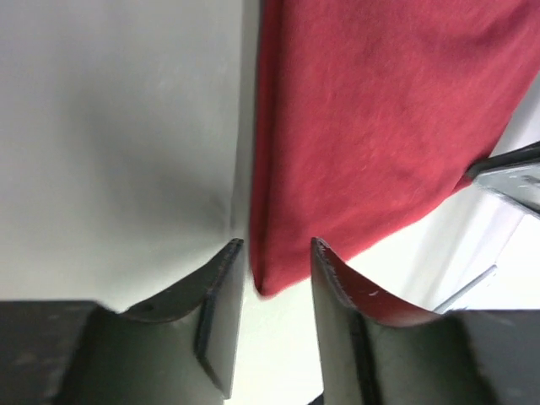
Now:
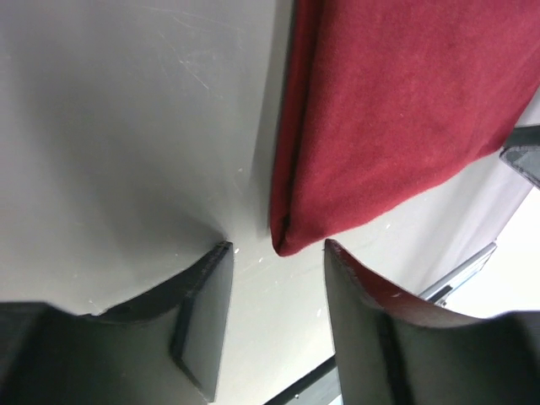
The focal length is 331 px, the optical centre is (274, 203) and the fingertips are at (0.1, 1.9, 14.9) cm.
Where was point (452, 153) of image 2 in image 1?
[422, 194]
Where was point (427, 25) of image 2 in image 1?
[378, 95]
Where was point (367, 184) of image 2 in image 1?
[336, 230]
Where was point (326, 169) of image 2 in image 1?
[294, 222]
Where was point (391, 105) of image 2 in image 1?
[353, 162]
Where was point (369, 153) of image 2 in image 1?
[336, 203]
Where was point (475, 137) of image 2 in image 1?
[446, 176]
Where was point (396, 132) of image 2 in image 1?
[361, 183]
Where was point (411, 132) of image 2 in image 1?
[376, 182]
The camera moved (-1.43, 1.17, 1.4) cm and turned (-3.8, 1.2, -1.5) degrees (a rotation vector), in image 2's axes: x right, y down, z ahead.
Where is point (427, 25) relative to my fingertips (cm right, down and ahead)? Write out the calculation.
In image 1: (378, 95)
Lens distortion: small
Corrected for the turn = (378, 95) rotated by (3.8, -1.2, 1.5) degrees = (376, 74)
Disparity in x = 376 - 427 = -51 px
Pixels from centre = 376 - 274 = 102 px
Depth = (focal length × move right - pixels from centre × move ahead) / disparity = (331 × (-1.43) - 102 × 1.4) / (-51) = (-473.33 - 142.8) / (-51) = -616.13 / (-51) = 12.1 cm
Right of the camera = (x - centre x) × depth / focal length = (427 - 274) × 12.1 / 331 = 5.6 cm
Down from the camera = (y - centre y) × depth / focal length = (25 - 203) × 12.1 / 331 = -6.5 cm
From the fingertips = (right, down, depth) - fingertips = (5.6, -6.5, 12.1) - (0.1, 1.9, 14.9) = (5.5, -8.4, -2.8) cm
Between the fingers? no
